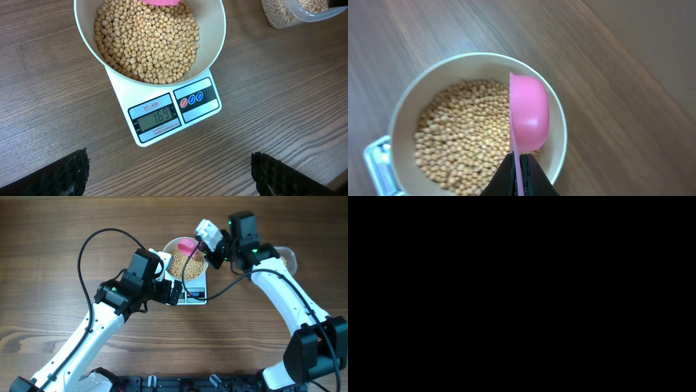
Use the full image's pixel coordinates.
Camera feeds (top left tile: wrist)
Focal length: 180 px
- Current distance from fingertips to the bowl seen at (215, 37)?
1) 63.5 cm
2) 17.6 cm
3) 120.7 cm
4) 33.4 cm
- 2)
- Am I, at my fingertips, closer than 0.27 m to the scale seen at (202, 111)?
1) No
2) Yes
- 2)
